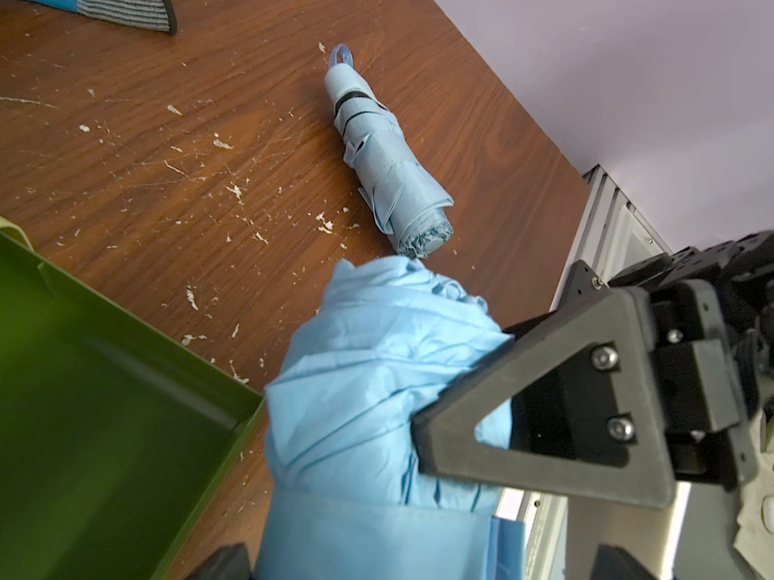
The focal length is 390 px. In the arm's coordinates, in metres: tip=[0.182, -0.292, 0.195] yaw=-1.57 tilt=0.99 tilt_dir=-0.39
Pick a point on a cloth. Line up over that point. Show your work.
Cloth: pixel (378, 377)
Going straight down, the gripper lands at: (414, 557)
Offset right in the image ≈ -0.016 m
Offset up in the image ≈ 0.038 m
Image right, in the arm's axes = (cos(yaw), sin(yaw)) = (cos(-1.57), sin(-1.57)) = (0.001, -1.000)
Image up, in the arm's axes = (-sin(yaw), cos(yaw)) = (1.000, 0.001)
Move = offset right × image right + offset up × image up = -0.016 × (0.001, -1.000) + 0.038 × (1.000, 0.001) = (0.038, 0.016) m
Target = tip + move = (0.182, -0.292) + (0.038, 0.016) = (0.220, -0.276) m
Length of the move = √(0.038² + 0.016²) = 0.041 m
Lined up before the move (within 0.02 m)? 0.041 ≥ 0.02, so no
